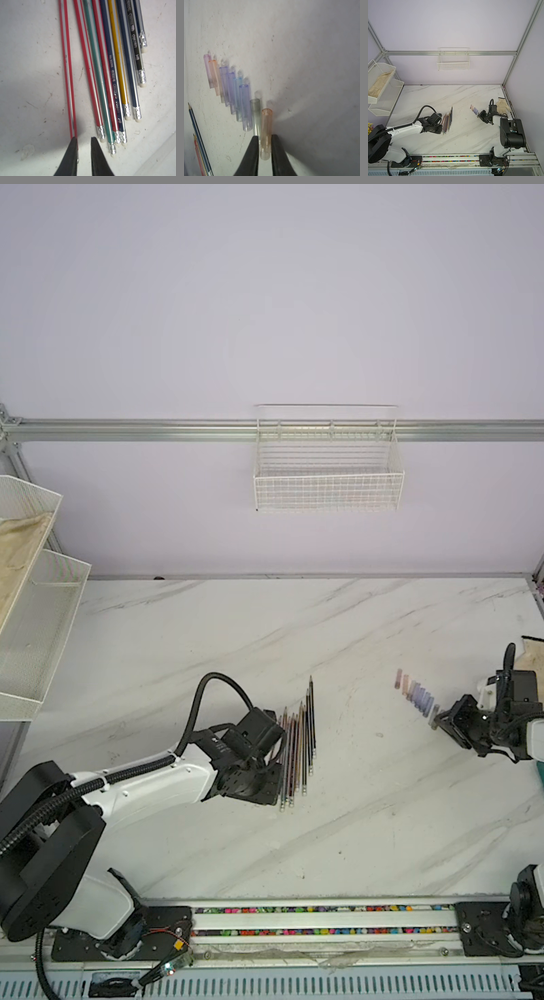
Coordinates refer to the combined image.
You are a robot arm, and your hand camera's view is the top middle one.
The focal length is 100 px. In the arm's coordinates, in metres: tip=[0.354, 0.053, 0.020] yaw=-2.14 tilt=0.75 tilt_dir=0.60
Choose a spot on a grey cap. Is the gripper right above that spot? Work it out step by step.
Grey cap: at (256, 115)
Where the gripper would land: (265, 140)
Gap right in the picture ≈ -0.014 m
Gap up in the picture ≈ 0.018 m
Picture right, in the arm's axes = (cos(yaw), sin(yaw)) = (cos(-2.14), sin(-2.14)) = (-0.539, -0.842)
Picture up, in the arm's axes = (-sin(yaw), cos(yaw)) = (0.842, -0.539)
Move = gap right × picture right + gap up × picture up = -0.014 × (-0.539, -0.842) + 0.018 × (0.842, -0.539) = (0.023, 0.002) m
Target = tip + move = (0.354, 0.053) + (0.023, 0.002) = (0.377, 0.055) m
Distance to move = √(0.023² + 0.002²) = 0.023 m
Lined up (within 0.02 m)? 0.023 ≥ 0.02, so no
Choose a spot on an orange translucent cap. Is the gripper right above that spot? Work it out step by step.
Orange translucent cap: at (266, 127)
Where the gripper would land: (265, 140)
Gap right in the picture ≈ 0.001 m
Gap up in the picture ≈ 0.012 m
Picture right, in the arm's axes = (cos(yaw), sin(yaw)) = (cos(-2.14), sin(-2.14)) = (-0.539, -0.842)
Picture up, in the arm's axes = (-sin(yaw), cos(yaw)) = (0.842, -0.539)
Move = gap right × picture right + gap up × picture up = 0.001 × (-0.539, -0.842) + 0.012 × (0.842, -0.539) = (0.010, -0.007) m
Target = tip + move = (0.354, 0.053) + (0.010, -0.007) = (0.364, 0.046) m
Distance to move = √(0.010² + (-0.007)²) = 0.012 m
Lined up (within 0.02 m)? 0.012 < 0.02, so yes
